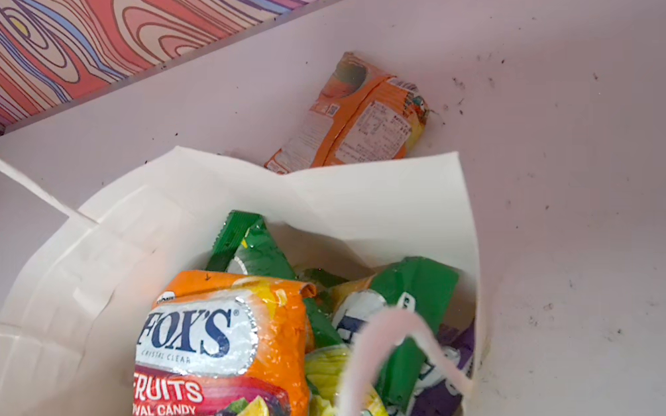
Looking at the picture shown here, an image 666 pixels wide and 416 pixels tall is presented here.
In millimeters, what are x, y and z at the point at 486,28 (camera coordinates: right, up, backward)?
(136, 156, -497)

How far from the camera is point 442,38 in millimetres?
509

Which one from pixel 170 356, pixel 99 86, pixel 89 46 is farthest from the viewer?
pixel 99 86

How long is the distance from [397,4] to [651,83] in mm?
245

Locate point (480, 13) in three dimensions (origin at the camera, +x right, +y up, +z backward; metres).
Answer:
(0.133, 0.172, -0.506)

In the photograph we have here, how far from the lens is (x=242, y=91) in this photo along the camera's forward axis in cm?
58.1

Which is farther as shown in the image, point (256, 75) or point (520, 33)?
point (256, 75)

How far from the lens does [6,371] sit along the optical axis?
0.198m

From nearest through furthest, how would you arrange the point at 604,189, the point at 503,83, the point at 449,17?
1. the point at 604,189
2. the point at 503,83
3. the point at 449,17

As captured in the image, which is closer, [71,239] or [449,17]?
[71,239]

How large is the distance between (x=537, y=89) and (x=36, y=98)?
2.557 ft

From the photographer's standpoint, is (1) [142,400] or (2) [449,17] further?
(2) [449,17]

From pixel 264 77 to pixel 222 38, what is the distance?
141 mm

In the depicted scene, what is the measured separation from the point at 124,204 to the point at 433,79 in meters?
0.358

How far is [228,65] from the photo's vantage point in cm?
61.3

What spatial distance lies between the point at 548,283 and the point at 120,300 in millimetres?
313

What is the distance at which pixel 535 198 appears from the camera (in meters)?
0.410

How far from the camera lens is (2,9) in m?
0.603

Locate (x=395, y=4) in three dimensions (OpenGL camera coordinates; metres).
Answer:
(0.059, 0.206, -0.551)

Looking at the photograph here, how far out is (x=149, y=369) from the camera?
20.7 centimetres

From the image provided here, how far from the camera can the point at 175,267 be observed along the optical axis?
0.256m

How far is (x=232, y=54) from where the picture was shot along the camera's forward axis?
0.618m

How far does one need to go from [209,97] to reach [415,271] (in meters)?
0.461
